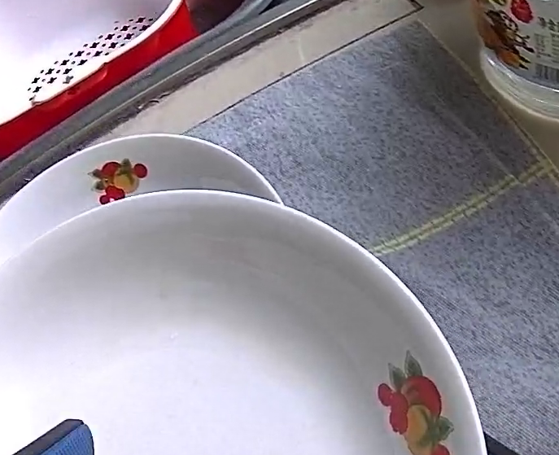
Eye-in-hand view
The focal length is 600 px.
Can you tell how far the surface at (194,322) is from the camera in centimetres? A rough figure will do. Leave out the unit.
16
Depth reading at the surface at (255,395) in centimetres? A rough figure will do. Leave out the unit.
15
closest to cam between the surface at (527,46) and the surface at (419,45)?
surface at (527,46)
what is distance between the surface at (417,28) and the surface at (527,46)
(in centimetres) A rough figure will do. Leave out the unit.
9
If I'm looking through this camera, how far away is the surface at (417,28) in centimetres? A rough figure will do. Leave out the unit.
33
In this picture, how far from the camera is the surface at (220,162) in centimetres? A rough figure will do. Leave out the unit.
27
